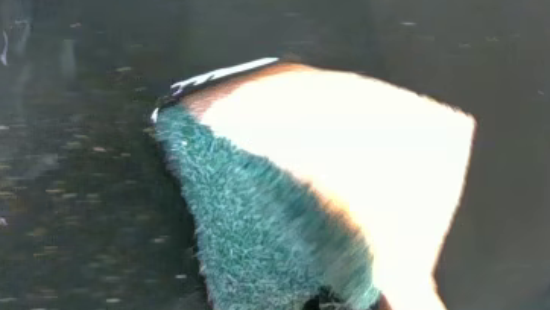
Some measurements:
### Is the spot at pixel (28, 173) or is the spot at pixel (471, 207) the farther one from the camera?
The spot at pixel (471, 207).

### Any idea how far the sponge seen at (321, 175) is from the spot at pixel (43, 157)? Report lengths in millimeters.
About 54 millimetres.

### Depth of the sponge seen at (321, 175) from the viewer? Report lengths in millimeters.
About 106 millimetres.

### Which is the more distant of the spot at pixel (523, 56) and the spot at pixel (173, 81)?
The spot at pixel (523, 56).

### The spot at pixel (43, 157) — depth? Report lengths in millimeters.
About 100 millimetres.

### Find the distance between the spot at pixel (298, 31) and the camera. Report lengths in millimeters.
About 107 millimetres.

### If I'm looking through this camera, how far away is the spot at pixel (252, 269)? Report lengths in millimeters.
About 106 millimetres.

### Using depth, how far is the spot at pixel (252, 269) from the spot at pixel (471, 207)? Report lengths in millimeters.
About 64 millimetres.

